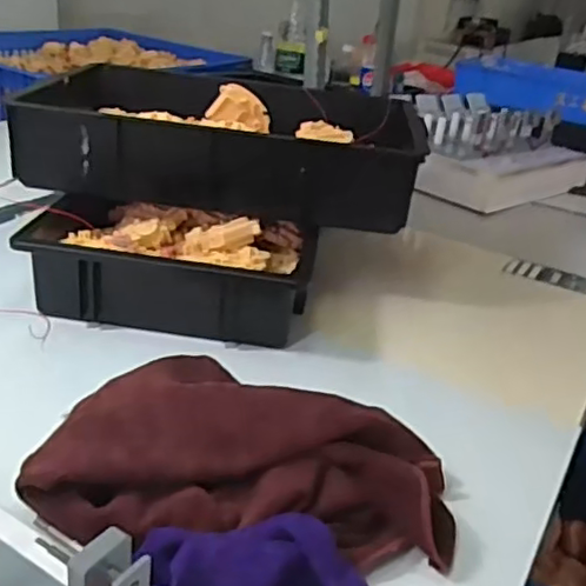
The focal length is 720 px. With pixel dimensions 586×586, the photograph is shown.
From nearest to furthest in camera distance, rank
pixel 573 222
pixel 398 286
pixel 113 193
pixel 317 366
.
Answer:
pixel 317 366 → pixel 113 193 → pixel 398 286 → pixel 573 222

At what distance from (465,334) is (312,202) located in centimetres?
24.7

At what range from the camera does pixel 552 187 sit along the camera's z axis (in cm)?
137.6

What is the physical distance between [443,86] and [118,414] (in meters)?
1.68

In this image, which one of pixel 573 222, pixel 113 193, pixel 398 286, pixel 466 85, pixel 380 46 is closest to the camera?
pixel 113 193

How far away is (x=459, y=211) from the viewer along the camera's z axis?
49.37 inches

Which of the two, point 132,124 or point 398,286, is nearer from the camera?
point 132,124

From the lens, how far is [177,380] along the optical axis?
0.56 meters

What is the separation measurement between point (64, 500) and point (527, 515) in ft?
1.17

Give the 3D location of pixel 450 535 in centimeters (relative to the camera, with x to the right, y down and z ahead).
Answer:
(11.8, 18.2, 53.9)

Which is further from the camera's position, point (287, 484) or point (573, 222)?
point (573, 222)

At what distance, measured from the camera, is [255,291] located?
2.394ft

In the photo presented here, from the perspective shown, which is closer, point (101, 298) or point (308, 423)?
point (308, 423)

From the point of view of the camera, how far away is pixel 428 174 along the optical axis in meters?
1.26

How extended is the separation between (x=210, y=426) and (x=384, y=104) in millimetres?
669

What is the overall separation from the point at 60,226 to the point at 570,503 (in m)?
1.16

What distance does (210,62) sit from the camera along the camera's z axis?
6.578ft

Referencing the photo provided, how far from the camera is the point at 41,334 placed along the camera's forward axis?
727 millimetres

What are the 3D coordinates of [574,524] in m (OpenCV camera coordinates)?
(0.568, 0.466, 1.448)

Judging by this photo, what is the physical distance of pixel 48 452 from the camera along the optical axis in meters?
0.51

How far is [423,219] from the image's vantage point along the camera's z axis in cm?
126.8

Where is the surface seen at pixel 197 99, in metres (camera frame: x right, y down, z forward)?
(-0.139, -0.282, 1.035)

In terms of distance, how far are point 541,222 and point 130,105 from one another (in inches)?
29.42
